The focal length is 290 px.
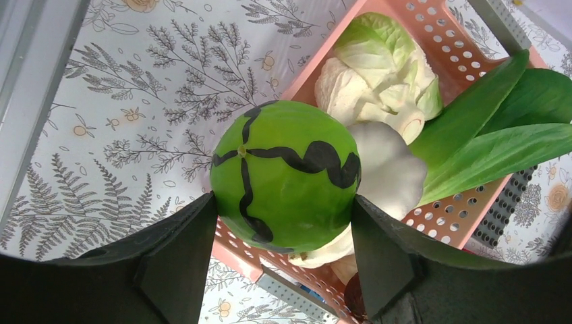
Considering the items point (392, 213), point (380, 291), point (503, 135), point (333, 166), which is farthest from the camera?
point (503, 135)

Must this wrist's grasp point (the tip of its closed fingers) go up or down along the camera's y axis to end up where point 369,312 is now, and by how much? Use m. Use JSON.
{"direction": "down", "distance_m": 0.037}

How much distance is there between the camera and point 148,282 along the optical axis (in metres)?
0.072

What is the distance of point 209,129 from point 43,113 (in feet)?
0.425

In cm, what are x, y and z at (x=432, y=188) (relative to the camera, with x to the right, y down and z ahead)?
(12.1, 2.0, 24.1)

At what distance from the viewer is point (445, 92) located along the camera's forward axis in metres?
0.324

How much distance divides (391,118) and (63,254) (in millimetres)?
294

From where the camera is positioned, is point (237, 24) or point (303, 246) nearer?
point (303, 246)

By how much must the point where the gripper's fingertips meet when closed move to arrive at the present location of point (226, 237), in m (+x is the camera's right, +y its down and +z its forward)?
(-0.042, 0.035, 0.063)

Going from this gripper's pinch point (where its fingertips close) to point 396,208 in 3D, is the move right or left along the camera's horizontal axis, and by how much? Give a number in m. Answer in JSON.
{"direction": "right", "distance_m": 0.071}

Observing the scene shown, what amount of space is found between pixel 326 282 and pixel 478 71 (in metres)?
0.268

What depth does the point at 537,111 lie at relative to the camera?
0.740 feet

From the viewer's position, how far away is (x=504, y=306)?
46 millimetres

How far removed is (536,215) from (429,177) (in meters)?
0.290

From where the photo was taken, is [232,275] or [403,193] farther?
[232,275]

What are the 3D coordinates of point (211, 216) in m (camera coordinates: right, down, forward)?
(-0.034, 0.023, 0.130)

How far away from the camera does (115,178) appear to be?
0.249 metres

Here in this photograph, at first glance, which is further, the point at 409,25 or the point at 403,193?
the point at 409,25

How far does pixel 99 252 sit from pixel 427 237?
0.311 feet

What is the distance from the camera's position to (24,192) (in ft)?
0.762

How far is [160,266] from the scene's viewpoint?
0.079 metres

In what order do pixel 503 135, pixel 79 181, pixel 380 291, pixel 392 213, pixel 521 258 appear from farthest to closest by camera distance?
pixel 521 258 > pixel 79 181 > pixel 503 135 > pixel 392 213 > pixel 380 291

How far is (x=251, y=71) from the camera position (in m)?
0.270

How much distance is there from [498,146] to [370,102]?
0.342 ft

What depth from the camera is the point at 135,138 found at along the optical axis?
249 millimetres

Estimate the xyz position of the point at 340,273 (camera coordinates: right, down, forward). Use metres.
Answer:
(0.054, 0.110, 0.292)

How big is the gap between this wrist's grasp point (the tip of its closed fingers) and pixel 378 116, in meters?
0.112
